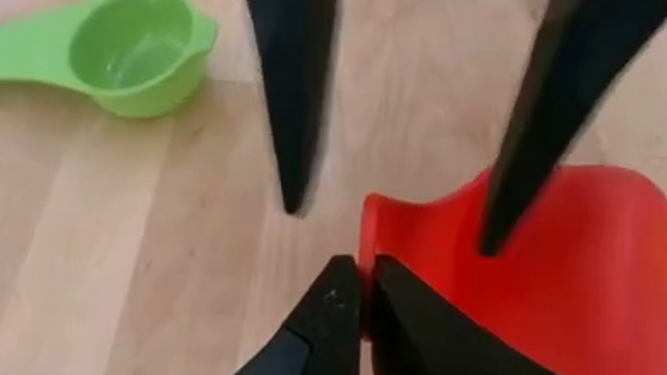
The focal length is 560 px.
The camera is separated from point (585, 12) by 95mm.
In terms of distance to the camera, between point (72, 358) and point (426, 161) the larger belongs to point (426, 161).
Point (429, 363) has a depth from the camera of 67mm.
When point (348, 326) and point (127, 365) are compared by camera distance, the farther is point (127, 365).
The straight-line distance between point (127, 365) and point (72, 358) is 22mm.
Along the camera's viewing axis, point (19, 305) is 215mm out.
Point (19, 305) and point (429, 363) sit about 203mm from each other.
The distance of point (348, 326) from point (426, 161) is about 175mm.
